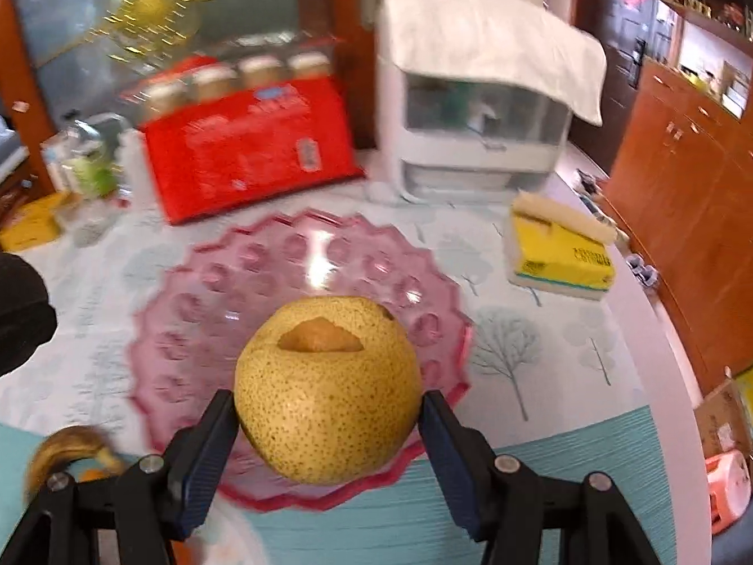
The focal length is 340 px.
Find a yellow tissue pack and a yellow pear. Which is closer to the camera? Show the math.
Yellow tissue pack: at (550, 256), depth ~ 31.1 cm
Yellow pear: at (328, 378), depth ~ 9.5 cm
Compare the depths: 9.5 < 31.1
Closer: yellow pear
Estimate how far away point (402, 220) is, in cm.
42.9
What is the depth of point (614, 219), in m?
1.480
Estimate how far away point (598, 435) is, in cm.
23.4
